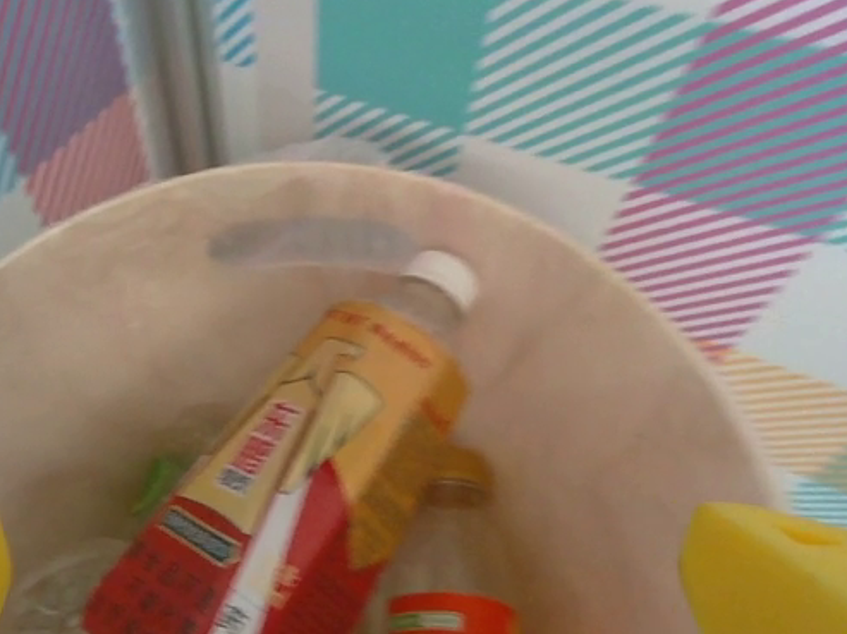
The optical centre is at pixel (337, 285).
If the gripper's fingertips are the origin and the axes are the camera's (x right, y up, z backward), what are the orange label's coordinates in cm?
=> [4.3, -10.0, -18.6]
